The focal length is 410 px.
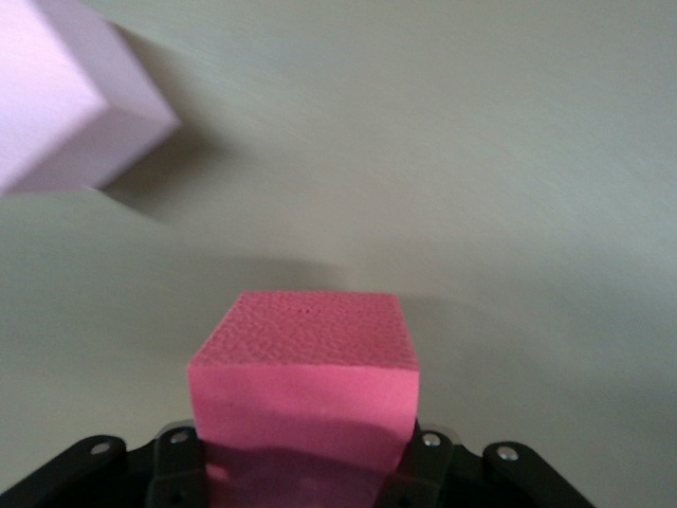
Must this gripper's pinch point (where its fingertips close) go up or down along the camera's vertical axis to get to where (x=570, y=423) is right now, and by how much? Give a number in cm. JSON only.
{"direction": "down", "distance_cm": 3.0}

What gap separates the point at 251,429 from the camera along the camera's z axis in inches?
4.24

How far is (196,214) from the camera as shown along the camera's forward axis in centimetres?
21.6

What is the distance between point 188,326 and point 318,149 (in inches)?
4.77

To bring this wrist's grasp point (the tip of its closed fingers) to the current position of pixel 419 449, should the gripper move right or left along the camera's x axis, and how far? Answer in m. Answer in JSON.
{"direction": "right", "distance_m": 0.031}

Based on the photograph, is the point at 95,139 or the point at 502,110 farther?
the point at 502,110

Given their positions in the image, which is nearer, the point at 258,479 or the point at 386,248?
the point at 258,479

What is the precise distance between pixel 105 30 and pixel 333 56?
0.109 meters

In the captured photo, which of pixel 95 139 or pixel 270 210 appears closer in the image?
pixel 95 139

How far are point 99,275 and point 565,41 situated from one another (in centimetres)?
26.5

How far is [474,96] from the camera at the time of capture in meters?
0.195

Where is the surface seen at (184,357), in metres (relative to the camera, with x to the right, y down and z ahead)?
(-0.090, 0.056, 0.234)

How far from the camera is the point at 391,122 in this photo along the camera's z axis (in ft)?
0.656

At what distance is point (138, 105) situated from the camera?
176 mm

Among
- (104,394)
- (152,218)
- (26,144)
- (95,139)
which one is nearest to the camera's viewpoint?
(26,144)

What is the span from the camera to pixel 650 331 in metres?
0.213

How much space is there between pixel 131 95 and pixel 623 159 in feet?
0.752

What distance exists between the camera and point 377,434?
108 mm

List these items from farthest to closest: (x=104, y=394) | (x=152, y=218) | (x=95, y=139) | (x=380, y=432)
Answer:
(x=104, y=394), (x=152, y=218), (x=95, y=139), (x=380, y=432)

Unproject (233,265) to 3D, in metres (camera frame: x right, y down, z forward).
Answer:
(-0.058, 0.004, 0.220)

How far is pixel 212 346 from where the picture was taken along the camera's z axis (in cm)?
11.2

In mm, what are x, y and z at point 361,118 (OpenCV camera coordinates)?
(9, -69, 201)

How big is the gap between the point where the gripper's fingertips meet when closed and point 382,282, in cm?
7.9

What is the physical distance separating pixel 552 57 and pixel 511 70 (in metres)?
0.019

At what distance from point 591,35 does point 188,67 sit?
0.191 metres

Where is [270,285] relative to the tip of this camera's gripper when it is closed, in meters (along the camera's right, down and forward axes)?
(-0.028, -0.048, 0.057)

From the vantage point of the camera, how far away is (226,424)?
10.8 centimetres
